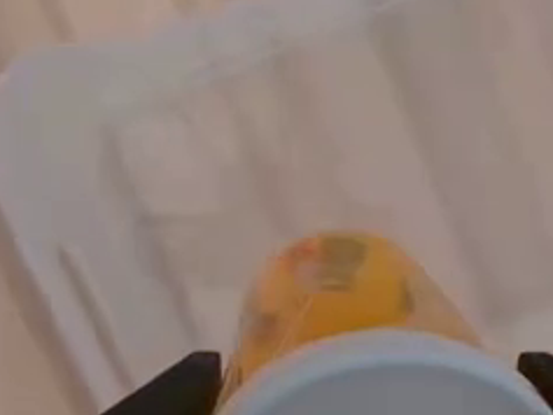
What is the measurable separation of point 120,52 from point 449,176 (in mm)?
118

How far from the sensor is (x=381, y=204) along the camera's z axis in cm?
25.9

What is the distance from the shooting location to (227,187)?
25.7 cm

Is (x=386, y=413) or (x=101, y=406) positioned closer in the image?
(x=386, y=413)

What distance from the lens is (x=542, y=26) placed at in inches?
10.28

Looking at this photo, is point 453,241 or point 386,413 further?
point 453,241

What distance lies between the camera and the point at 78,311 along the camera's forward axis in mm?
256

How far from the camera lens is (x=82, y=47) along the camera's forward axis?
0.834ft

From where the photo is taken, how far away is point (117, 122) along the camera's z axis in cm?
25.5

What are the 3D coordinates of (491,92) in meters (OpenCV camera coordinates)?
(0.074, -0.040, 0.261)

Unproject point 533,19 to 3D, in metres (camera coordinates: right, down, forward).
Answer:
(0.089, -0.064, 0.261)

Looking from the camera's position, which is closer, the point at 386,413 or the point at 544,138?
the point at 386,413

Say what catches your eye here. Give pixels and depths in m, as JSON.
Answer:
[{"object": "held bottle", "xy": [337, 304], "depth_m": 0.100}]

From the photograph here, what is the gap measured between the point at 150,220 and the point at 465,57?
121 millimetres

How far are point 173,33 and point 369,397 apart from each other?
7.79 inches

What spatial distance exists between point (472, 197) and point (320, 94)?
0.063 meters

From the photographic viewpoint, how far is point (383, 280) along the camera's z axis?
10.8cm

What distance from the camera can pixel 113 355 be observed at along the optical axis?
0.257 m
